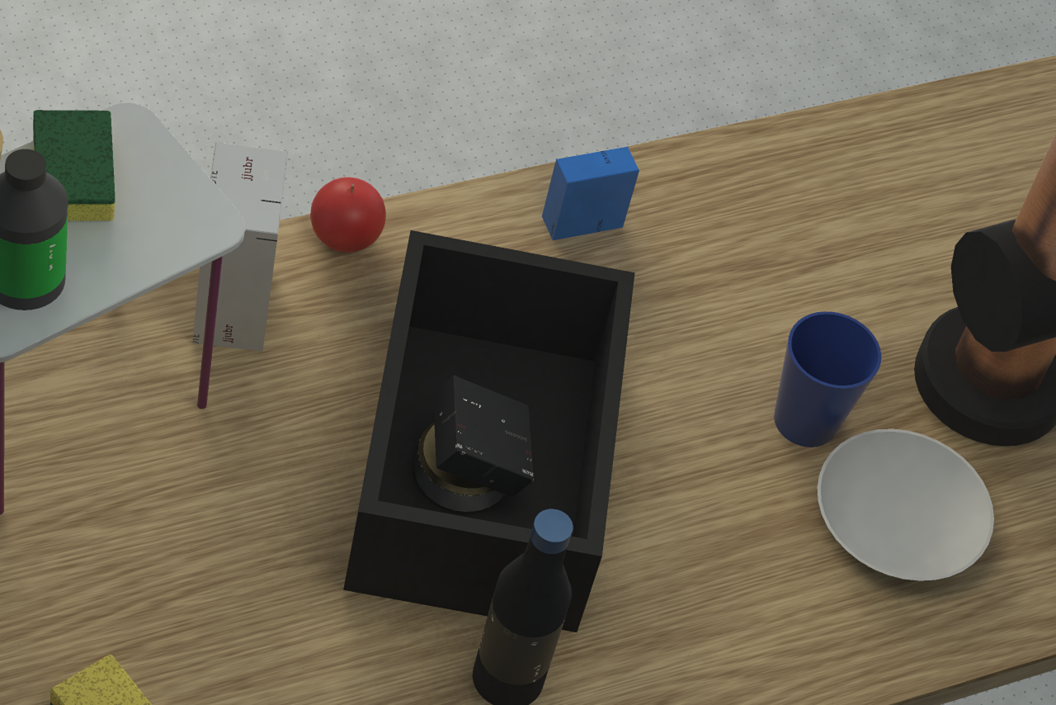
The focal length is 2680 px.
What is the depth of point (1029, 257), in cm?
230.3
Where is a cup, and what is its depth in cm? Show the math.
Location: (823, 376)
Edges: (779, 432), (854, 319)
Apparent size = √((854 − 779)² + (432 − 319)²) = 136 px
Physical size ≈ 12.4 cm
Distance = focal length × physical size ÷ apparent size = 2680 × 12.4 ÷ 136 = 244.4 cm
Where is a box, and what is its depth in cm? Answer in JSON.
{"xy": [255, 255], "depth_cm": 227.9}
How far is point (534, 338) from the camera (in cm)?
241.9
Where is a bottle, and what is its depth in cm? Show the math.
Location: (525, 617)
Edges: (492, 597), (564, 618)
Apparent size = √((564 − 492)² + (618 − 597)²) = 75 px
Physical size ≈ 5.9 cm
Distance = focal length × physical size ÷ apparent size = 2680 × 5.9 ÷ 75 = 210.8 cm
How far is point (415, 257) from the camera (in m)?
2.323
